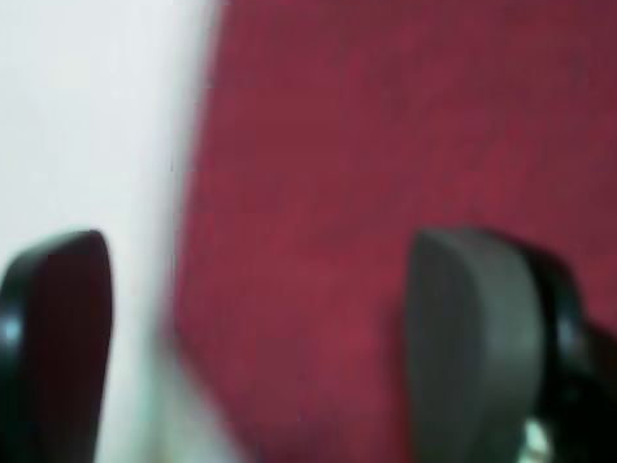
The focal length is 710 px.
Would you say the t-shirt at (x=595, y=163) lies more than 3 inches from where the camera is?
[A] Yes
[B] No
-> A
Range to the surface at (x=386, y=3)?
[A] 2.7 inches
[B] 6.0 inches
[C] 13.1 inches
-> B
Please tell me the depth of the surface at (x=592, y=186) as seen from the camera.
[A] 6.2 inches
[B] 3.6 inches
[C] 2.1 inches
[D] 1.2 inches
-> A
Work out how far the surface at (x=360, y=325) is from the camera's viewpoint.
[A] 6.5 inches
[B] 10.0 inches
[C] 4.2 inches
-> A
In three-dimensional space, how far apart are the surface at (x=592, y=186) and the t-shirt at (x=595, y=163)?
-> 0.2 inches
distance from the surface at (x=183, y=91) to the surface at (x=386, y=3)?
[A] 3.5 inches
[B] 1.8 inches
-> B
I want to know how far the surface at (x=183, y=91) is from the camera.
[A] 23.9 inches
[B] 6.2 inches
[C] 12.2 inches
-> B
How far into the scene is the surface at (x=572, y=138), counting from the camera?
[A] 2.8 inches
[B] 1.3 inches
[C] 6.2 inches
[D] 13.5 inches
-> C
